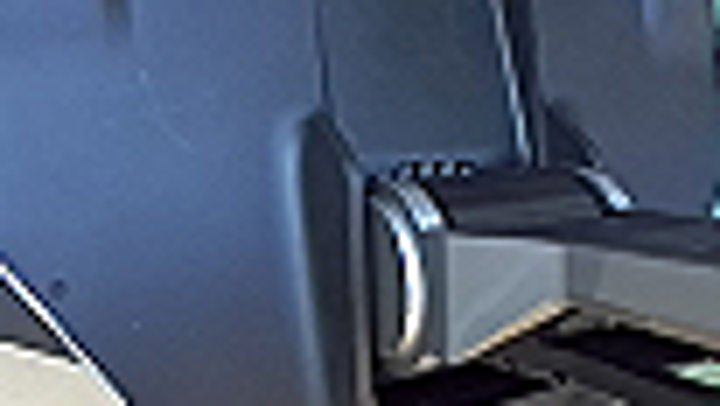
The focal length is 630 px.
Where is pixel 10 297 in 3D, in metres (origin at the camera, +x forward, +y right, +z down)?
(0.385, -0.213, 0.058)

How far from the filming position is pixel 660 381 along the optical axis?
10.16 inches

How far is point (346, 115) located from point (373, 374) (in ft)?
0.607

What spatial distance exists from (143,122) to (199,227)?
7.1cm

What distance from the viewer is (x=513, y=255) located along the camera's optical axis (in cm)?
29.7

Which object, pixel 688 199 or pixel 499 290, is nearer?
pixel 499 290

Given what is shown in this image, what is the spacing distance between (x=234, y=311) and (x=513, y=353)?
168 mm

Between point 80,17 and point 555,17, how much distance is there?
0.354 meters

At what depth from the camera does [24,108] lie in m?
0.364

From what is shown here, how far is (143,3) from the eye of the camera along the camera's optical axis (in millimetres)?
391

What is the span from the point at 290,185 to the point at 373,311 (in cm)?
9.6

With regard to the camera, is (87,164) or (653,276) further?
(87,164)

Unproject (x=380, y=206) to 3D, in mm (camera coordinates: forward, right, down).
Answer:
(373, 12, 2)

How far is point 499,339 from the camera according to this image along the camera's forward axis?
0.313 metres

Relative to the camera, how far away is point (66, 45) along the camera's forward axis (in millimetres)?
375

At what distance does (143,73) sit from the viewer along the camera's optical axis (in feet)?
1.271

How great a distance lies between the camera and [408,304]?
35.9 centimetres

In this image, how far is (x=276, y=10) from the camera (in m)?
0.419

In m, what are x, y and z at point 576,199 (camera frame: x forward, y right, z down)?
(0.413, 0.141, -0.002)

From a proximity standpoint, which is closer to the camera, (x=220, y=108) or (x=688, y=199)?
(x=220, y=108)

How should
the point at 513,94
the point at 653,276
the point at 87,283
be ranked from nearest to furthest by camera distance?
the point at 653,276, the point at 87,283, the point at 513,94

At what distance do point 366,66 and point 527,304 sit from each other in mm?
250

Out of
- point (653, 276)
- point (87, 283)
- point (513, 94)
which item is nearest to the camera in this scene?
point (653, 276)
